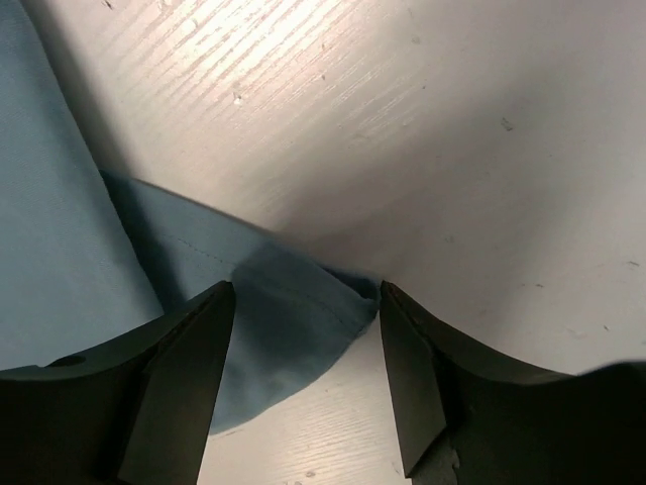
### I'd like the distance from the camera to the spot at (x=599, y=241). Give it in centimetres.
12.7

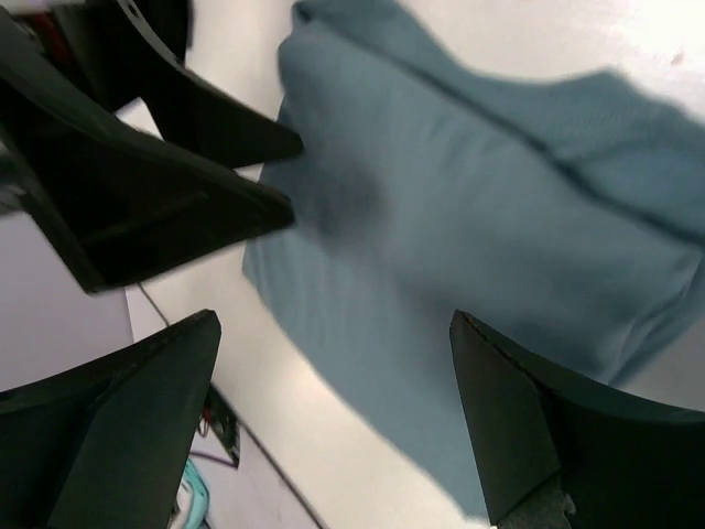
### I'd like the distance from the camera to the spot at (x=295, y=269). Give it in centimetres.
32.9

